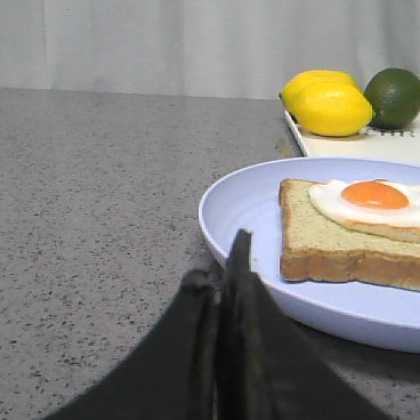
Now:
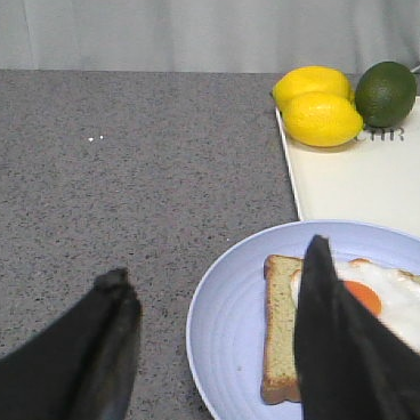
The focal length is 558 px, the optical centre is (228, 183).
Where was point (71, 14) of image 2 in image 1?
[88, 34]
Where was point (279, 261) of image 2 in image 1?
[295, 182]
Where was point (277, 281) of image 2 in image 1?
[294, 193]
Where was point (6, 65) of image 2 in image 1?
[21, 85]
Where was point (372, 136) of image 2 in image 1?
[382, 133]
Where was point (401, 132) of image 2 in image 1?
[410, 133]
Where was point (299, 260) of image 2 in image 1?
[316, 182]
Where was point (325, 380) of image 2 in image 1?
on the gripper
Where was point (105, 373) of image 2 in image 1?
on the gripper
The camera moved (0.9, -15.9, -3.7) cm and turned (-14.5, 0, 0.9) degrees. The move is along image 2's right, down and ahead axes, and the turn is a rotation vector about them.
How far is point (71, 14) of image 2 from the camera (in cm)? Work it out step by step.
In image 1: (88, 34)
Lens distortion: small
Without the rotation = (88, 34) rotated by (14.5, 0, -0.9) degrees = (69, -129)
Disparity in y = -129 − 14 = -143 px
Pixels from centre = -129 − 183 = -312 px
Depth = (focal length × move down − pixels from centre × move ahead) / disparity = (558 × (-15.9) − (-312) × (-3.7)) / (-143) = (-8872.2 − 1154.4) / (-143) = -10026.6 / (-143) = 70.1 cm
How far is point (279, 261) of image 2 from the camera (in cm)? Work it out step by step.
In image 1: (295, 182)
Lens distortion: small
Without the rotation = (295, 182) rotated by (14.5, 0, -0.9) degrees = (296, 37)
Disparity in y = 37 − 261 = -224 px
Pixels from centre = 37 − 183 = -146 px
Depth = (focal length × move down − pixels from centre × move ahead) / disparity = (558 × (-15.9) − (-146) × (-3.7)) / (-224) = (-8872.2 − 540.2) / (-224) = -9412.4 / (-224) = 42.0 cm
